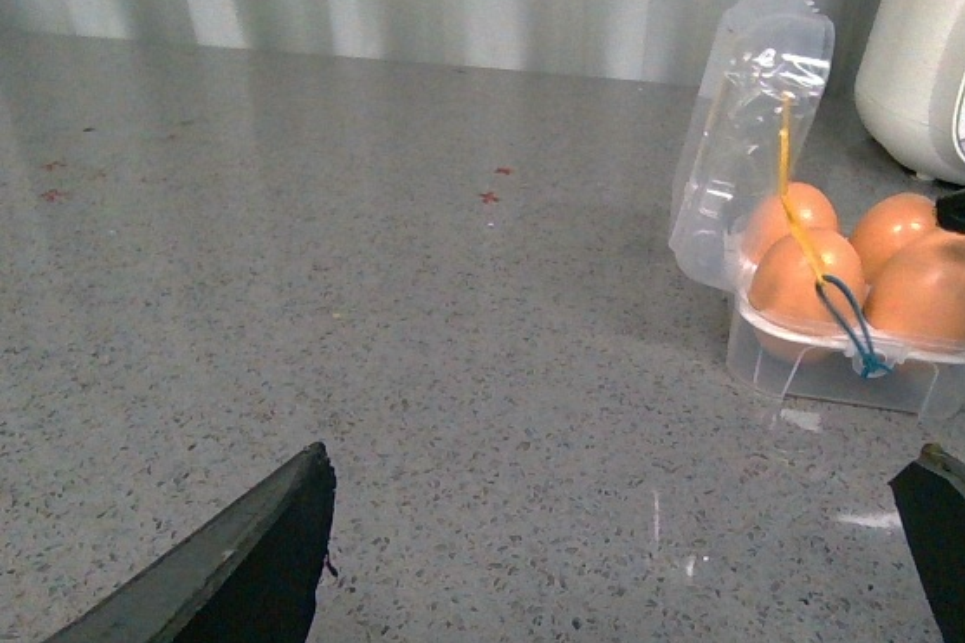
Tell me how far the end effector's fingertips are from the egg at (938, 288). (Unit: centimeters) Reply in plain English. Answer: About 20.0 cm straight-line.
